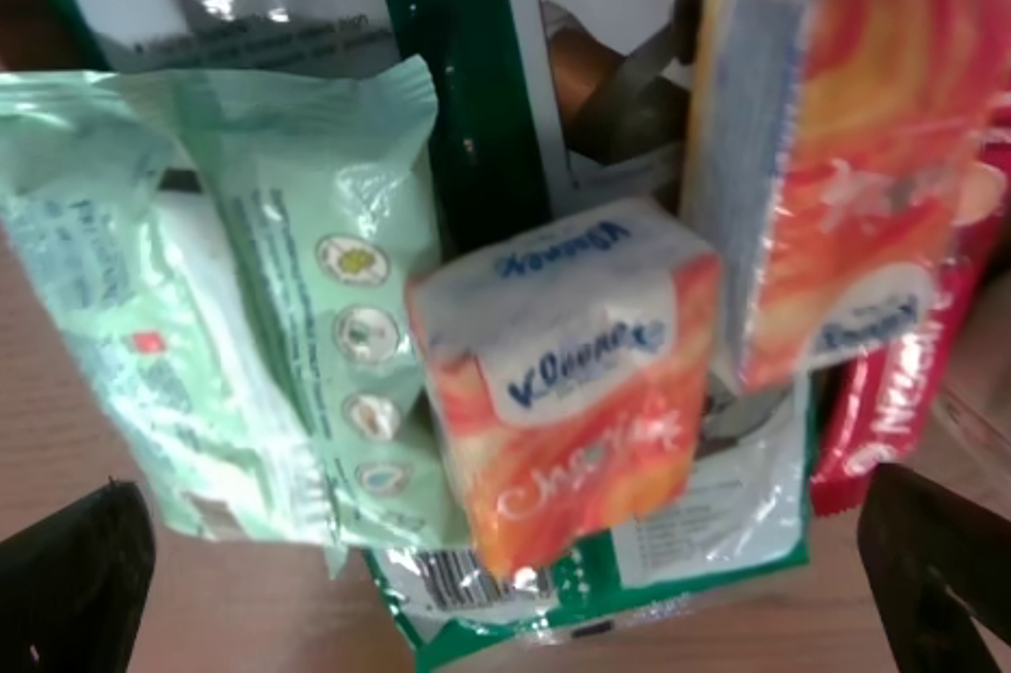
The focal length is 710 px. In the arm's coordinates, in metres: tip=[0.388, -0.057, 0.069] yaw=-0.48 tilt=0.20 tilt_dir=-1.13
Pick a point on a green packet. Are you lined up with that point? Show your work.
Green packet: at (206, 195)
Going straight down, the gripper lands at: (468, 416)
Gap right in the image ≈ -0.039 m
Gap up in the image ≈ 0.033 m
Image right, in the arm's axes = (cos(yaw), sin(yaw)) = (cos(-0.48), sin(-0.48)) = (0.887, -0.462)
Image up, in the arm's axes = (-sin(yaw), cos(yaw)) = (0.462, 0.887)
Move = gap right · image right + gap up · image up = -0.039 · (0.887, -0.462) + 0.033 · (0.462, 0.887) = (-0.019, 0.047) m
New position = tip + move = (0.388, -0.057) + (-0.019, 0.047) = (0.369, -0.010) m
Distance to move = √((-0.019)² + 0.047²) = 0.051 m
Lined up (within 0.02 m)? 0.051 ≥ 0.02, so no
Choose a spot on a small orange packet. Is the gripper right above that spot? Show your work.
Small orange packet: at (563, 319)
Going straight down, the gripper lands at: (468, 416)
Gap right in the image ≈ 0.016 m
Gap up in the image ≈ 0.015 m
Image right, in the arm's axes = (cos(yaw), sin(yaw)) = (cos(-0.48), sin(-0.48)) = (0.887, -0.462)
Image up, in the arm's axes = (-sin(yaw), cos(yaw)) = (0.462, 0.887)
Move = gap right · image right + gap up · image up = 0.016 · (0.887, -0.462) + 0.015 · (0.462, 0.887) = (0.021, 0.006) m
New position = tip + move = (0.388, -0.057) + (0.021, 0.006) = (0.409, -0.051) m
Distance to move = √(0.021² + 0.006²) = 0.022 m
Lined up (within 0.02 m)? 0.022 ≥ 0.02, so no
